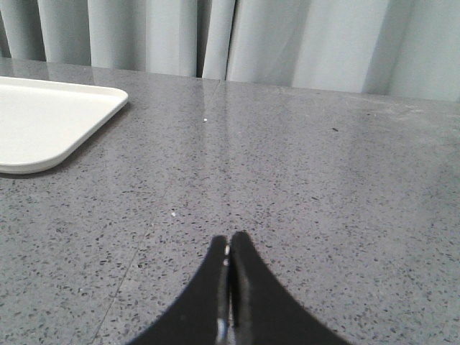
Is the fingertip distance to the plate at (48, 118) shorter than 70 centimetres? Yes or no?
yes
